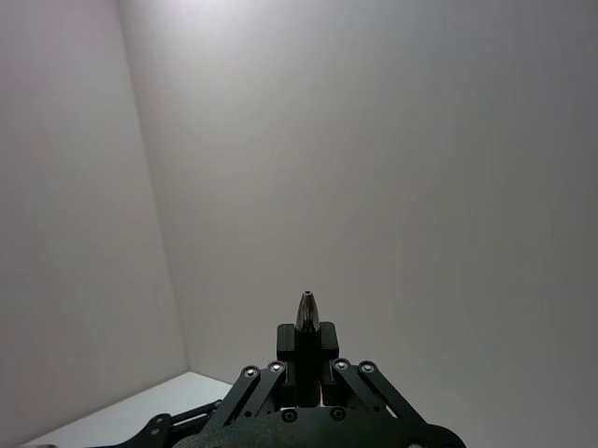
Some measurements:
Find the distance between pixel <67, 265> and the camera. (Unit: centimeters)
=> 82.3 cm.
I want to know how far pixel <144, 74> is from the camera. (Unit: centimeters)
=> 90.8 cm.
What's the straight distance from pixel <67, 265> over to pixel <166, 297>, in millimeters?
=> 252 mm.
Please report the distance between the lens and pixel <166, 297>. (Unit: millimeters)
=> 979 mm.
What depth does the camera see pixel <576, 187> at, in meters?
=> 0.336 m.
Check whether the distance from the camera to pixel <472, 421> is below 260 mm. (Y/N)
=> N.
